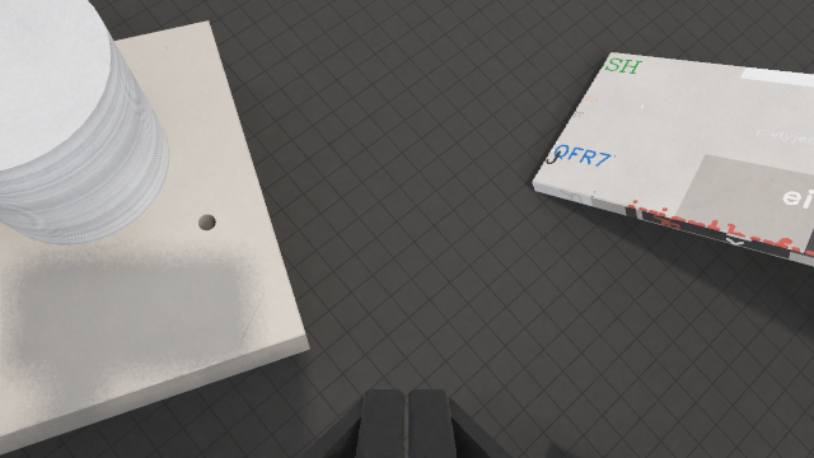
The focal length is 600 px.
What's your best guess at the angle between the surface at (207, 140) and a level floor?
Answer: 0 deg
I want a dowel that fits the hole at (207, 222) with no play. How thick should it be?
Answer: 0.5 centimeters
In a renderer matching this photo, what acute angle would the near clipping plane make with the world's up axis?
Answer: 71 deg
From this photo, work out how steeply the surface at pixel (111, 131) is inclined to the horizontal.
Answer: 90 deg
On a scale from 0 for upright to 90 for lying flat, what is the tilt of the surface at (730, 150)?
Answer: 56 deg
